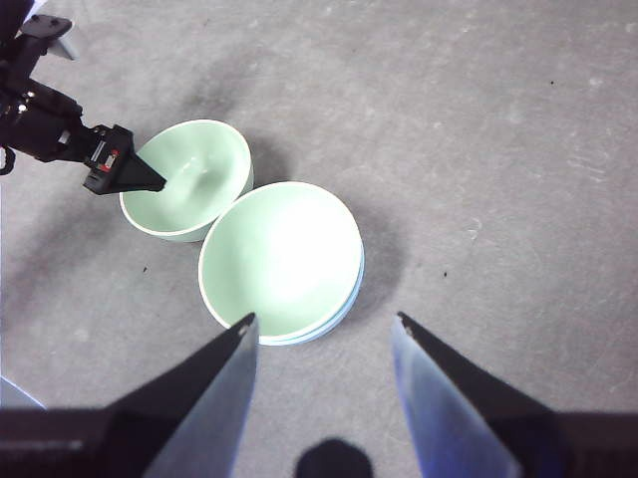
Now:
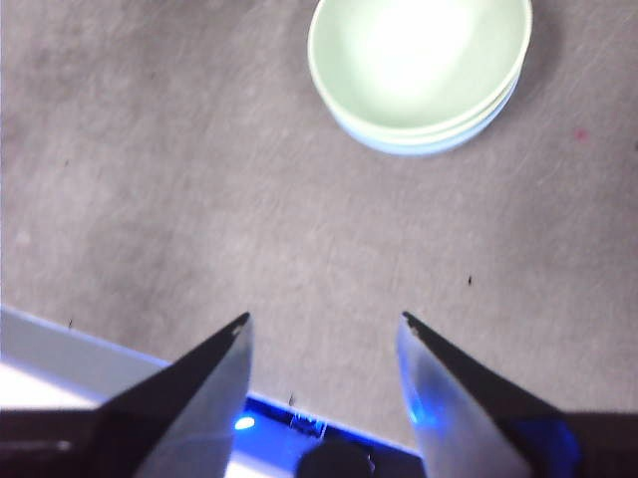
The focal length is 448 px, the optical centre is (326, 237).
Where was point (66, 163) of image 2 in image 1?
[143, 270]
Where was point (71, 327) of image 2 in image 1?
hidden
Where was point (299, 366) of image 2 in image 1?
out of view
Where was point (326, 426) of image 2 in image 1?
out of view
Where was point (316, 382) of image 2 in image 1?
out of view
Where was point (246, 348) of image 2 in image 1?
on the gripper
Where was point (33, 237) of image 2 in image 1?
[91, 335]
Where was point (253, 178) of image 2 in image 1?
hidden
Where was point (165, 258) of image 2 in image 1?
hidden
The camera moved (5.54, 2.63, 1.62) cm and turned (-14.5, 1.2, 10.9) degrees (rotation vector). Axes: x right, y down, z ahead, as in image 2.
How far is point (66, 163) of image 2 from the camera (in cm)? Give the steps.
In image 1: (143, 270)
Lens distortion: small
With the camera's turn undone = (143, 270) rotated by (14.5, -1.2, -10.9) degrees = (130, 192)
Disparity in x = 130 - 66 = 64 px
Pixels from centre = 130 - 326 = -196 px
Depth = (focal length × move right - pixels from centre × move ahead) / disparity = (448 × 5.54 - (-196) × 1.62) / 64 = (2481.92 - (-317.52)) / 64 = 2799.44 / 64 = 43.7 cm
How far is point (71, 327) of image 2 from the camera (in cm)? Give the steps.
In image 1: hidden, so can't triangulate
Estimated depth ≈ 40.6 cm
